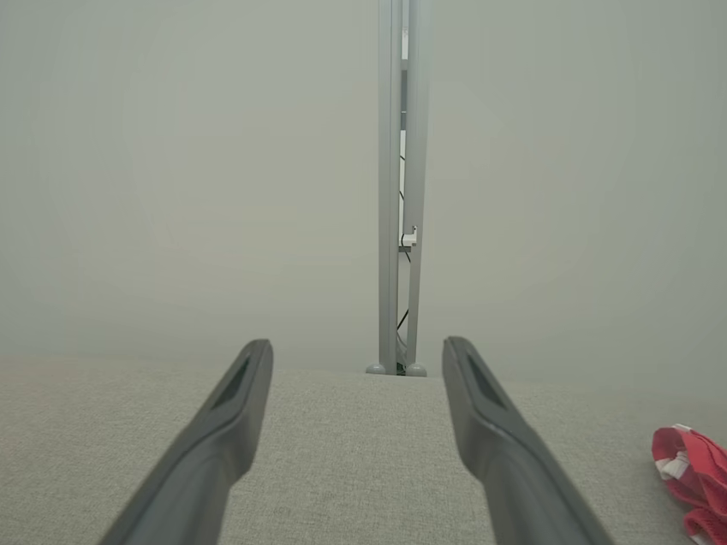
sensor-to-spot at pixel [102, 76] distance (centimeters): 69.7
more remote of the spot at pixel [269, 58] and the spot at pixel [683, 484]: spot at pixel [269, 58]
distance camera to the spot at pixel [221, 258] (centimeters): 75.6
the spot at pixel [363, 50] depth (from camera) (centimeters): 65.9
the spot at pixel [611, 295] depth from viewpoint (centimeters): 70.0
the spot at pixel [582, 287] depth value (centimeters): 70.4
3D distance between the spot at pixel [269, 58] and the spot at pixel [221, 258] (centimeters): 33.2
